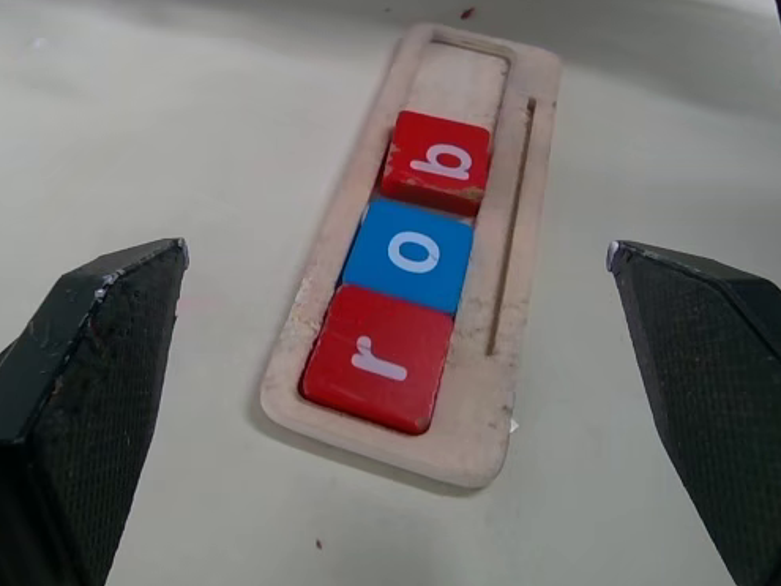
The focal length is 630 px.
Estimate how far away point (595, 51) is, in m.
0.234
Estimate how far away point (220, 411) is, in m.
0.142
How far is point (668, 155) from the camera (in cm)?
20.3
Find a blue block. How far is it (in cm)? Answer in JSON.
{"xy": [411, 250], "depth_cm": 16.1}
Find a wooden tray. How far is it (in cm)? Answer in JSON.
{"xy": [453, 73], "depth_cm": 22.1}
